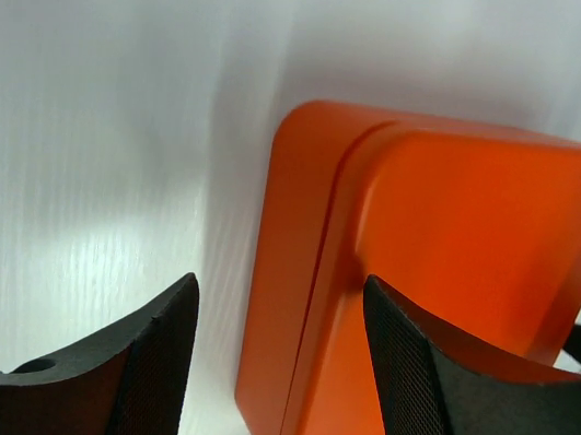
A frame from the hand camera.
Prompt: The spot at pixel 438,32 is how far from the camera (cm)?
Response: 20.9 cm

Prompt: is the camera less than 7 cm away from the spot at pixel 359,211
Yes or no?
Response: no

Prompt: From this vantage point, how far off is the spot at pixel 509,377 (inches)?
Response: 2.5 in

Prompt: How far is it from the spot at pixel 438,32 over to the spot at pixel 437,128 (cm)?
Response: 8.0 cm

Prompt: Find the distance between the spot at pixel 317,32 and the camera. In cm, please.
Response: 18.1 cm

